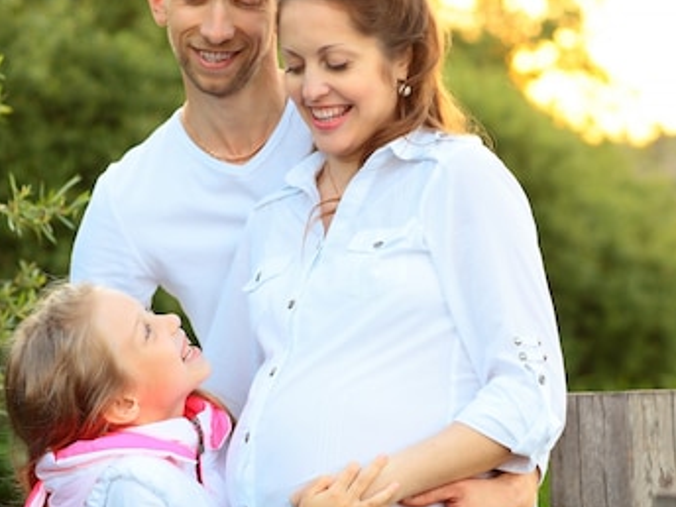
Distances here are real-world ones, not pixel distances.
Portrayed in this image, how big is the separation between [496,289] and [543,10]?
36.5 feet

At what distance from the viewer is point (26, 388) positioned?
274cm

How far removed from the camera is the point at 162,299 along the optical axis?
6.23m

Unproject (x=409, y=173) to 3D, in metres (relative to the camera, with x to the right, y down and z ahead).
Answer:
(0.11, -0.12, 2.68)

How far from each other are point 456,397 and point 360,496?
0.22m

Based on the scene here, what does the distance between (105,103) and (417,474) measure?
441cm

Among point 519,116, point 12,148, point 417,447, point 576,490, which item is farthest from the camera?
point 519,116

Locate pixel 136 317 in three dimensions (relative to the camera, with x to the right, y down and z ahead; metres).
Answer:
(-0.32, 0.10, 2.77)

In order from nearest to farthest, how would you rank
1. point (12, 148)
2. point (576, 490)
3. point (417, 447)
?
point (417, 447)
point (576, 490)
point (12, 148)

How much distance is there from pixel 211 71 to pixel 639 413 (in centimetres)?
100

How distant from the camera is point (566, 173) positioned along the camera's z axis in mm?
9262

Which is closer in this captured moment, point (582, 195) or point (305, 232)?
point (305, 232)

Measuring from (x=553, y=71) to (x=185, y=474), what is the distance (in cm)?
1135

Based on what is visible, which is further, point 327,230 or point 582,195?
point 582,195

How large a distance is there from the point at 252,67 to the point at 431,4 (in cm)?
55

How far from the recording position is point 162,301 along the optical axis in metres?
6.24

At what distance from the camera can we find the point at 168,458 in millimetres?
2685

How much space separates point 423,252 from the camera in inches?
103

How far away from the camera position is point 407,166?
270 cm

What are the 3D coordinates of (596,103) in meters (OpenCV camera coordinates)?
(2.04, -1.18, 13.61)

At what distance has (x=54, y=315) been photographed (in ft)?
9.13

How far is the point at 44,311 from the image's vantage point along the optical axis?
280 cm

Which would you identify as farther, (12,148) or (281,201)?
(12,148)
